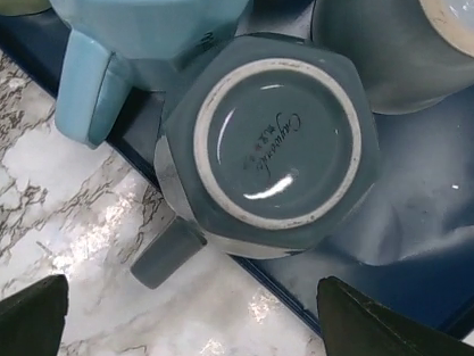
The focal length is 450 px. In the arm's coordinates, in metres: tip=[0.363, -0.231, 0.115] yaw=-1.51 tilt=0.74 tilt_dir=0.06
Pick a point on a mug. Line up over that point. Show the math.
Mug: at (144, 14)
Going straight down, the gripper lands at: (193, 268)
Error right in the image ≈ -0.011 m
Error up in the image ≈ 0.083 m
Image right, in the arm's axes = (cos(yaw), sin(yaw)) = (cos(-1.51), sin(-1.51)) = (0.061, -0.998)
Image up, in the arm's axes = (-sin(yaw), cos(yaw)) = (0.998, 0.061)
Move = error right × image right + error up × image up = -0.011 × (0.061, -0.998) + 0.083 × (0.998, 0.061) = (0.082, 0.016) m
Goal = tip + move = (0.363, -0.231) + (0.082, 0.016) = (0.445, -0.215) m
Distance to move = √(0.082² + 0.016²) = 0.084 m
Lined up before moving (within 0.02 m)? 0.084 ≥ 0.02, so no
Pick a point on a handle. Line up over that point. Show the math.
Handle: at (177, 243)
Going straight down, the gripper lands at: (193, 268)
Error right in the image ≈ -0.005 m
Error up in the image ≈ 0.011 m
Image right, in the arm's axes = (cos(yaw), sin(yaw)) = (cos(-1.51), sin(-1.51)) = (0.061, -0.998)
Image up, in the arm's axes = (-sin(yaw), cos(yaw)) = (0.998, 0.061)
Move = error right × image right + error up × image up = -0.005 × (0.061, -0.998) + 0.011 × (0.998, 0.061) = (0.011, 0.006) m
Goal = tip + move = (0.363, -0.231) + (0.011, 0.006) = (0.374, -0.225) m
Distance to move = √(0.011² + 0.006²) = 0.013 m
Lined up before moving (within 0.02 m)? 0.013 < 0.02, so yes
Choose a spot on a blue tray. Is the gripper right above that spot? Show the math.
Blue tray: at (463, 217)
Going straight down, the gripper lands at: (193, 268)
Error right in the image ≈ 0.144 m
Error up in the image ≈ 0.011 m
Image right, in the arm's axes = (cos(yaw), sin(yaw)) = (cos(-1.51), sin(-1.51)) = (0.061, -0.998)
Image up, in the arm's axes = (-sin(yaw), cos(yaw)) = (0.998, 0.061)
Move = error right × image right + error up × image up = 0.144 × (0.061, -0.998) + 0.011 × (0.998, 0.061) = (0.020, -0.143) m
Goal = tip + move = (0.363, -0.231) + (0.020, -0.143) = (0.383, -0.374) m
Distance to move = √(0.020² + (-0.143)²) = 0.144 m
Lined up (within 0.02 m)? 0.144 ≥ 0.02, so no
